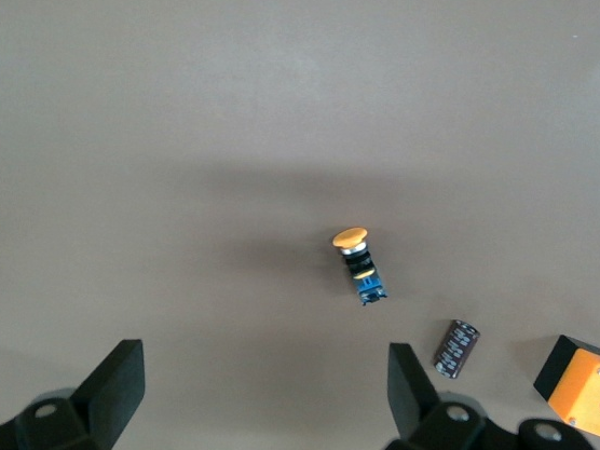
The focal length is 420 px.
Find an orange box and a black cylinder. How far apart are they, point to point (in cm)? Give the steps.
Orange box: pixel (589, 401), depth ≈ 44.2 cm
Black cylinder: pixel (455, 346), depth ≈ 47.4 cm
Difference in the image plane ≈ 14.0 cm
Depth difference = 47.4 − 44.2 = 3.2 cm
Straight-line distance = √(difference in the image plane² + depth difference²) = √(14.0² + 3.2²) = 14.4 cm
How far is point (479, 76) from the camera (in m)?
0.43
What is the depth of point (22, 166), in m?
0.46
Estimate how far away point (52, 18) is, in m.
0.43
